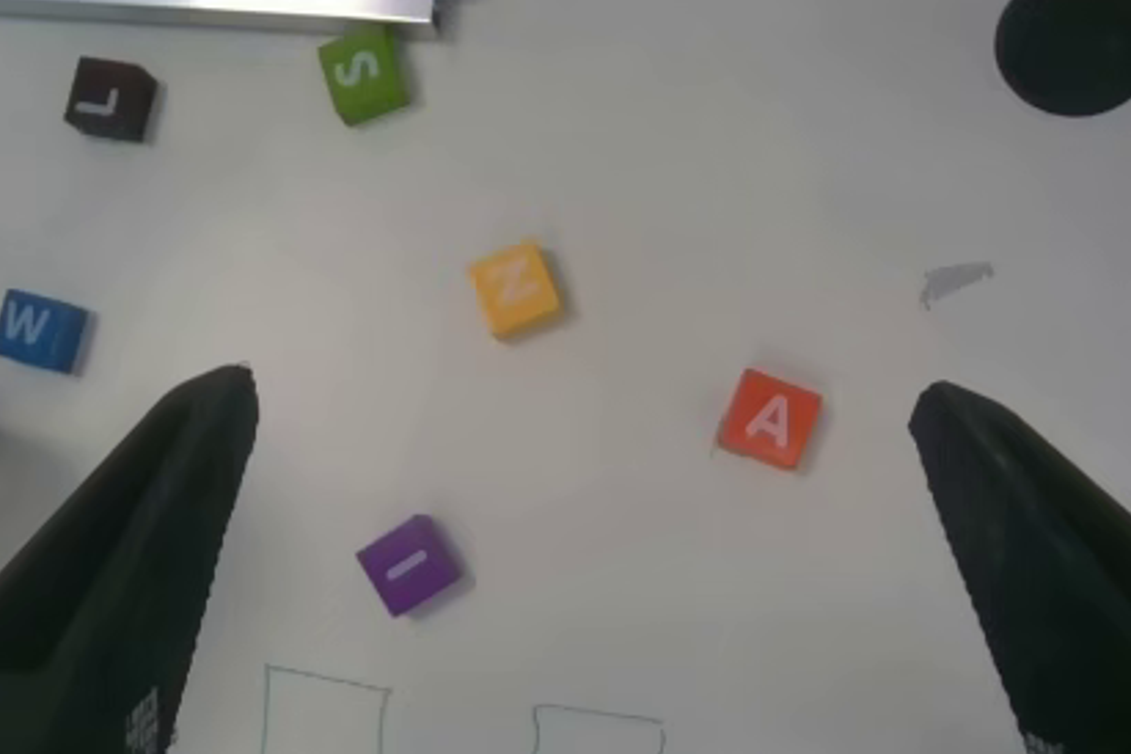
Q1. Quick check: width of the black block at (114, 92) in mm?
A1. 33

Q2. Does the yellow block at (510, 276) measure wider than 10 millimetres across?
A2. yes

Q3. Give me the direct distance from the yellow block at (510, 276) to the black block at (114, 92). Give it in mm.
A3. 190

